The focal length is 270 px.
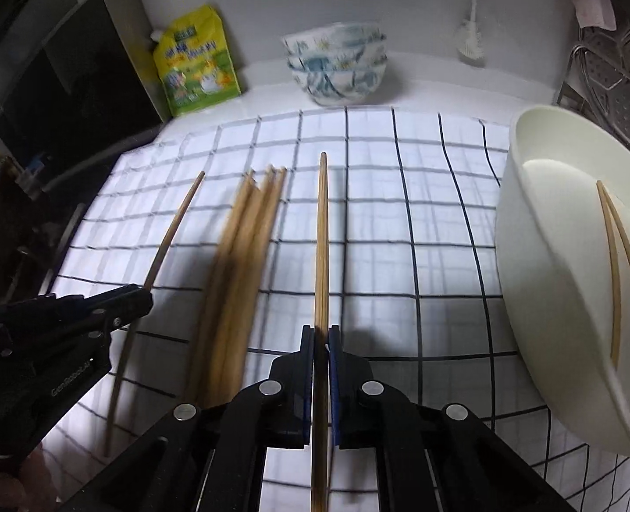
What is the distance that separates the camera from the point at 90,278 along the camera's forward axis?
20.6 cm

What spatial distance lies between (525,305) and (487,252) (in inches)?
2.67

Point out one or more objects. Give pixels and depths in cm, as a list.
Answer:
- cream oval holder (532, 255): 9.5 cm

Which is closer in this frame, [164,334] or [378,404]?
[378,404]

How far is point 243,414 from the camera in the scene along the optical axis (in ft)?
0.21

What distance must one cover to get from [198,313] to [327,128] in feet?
0.68

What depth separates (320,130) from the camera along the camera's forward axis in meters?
0.25

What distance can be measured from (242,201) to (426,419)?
0.21m

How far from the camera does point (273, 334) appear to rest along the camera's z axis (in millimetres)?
158

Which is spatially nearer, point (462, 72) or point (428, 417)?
point (428, 417)

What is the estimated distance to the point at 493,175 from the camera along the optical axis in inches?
8.09

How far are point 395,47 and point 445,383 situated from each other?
42.3cm

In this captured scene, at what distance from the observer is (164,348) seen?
162mm

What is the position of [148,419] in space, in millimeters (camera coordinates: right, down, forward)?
(-116, 110, 134)

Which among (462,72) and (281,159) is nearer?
(281,159)

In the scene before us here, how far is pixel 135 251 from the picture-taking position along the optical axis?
215mm

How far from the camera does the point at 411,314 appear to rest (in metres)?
0.15

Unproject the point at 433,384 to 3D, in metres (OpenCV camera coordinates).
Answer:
(0.067, 0.072, 0.129)
